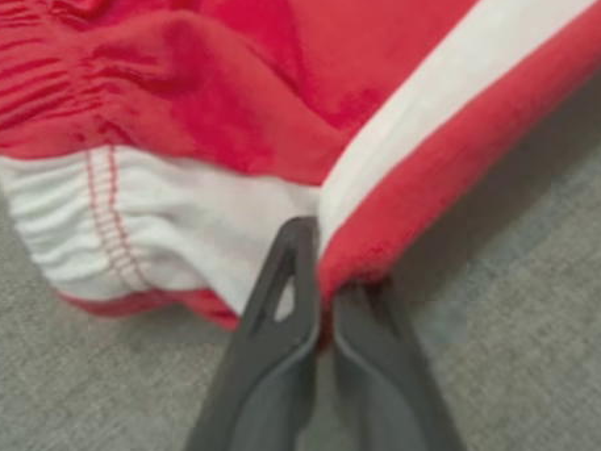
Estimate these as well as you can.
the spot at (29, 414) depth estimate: 11 cm
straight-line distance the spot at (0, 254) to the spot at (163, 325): 4 cm
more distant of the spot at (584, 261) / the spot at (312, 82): the spot at (312, 82)
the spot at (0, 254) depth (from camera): 13 cm
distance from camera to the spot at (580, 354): 10 cm
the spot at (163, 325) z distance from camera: 11 cm
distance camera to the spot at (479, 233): 11 cm
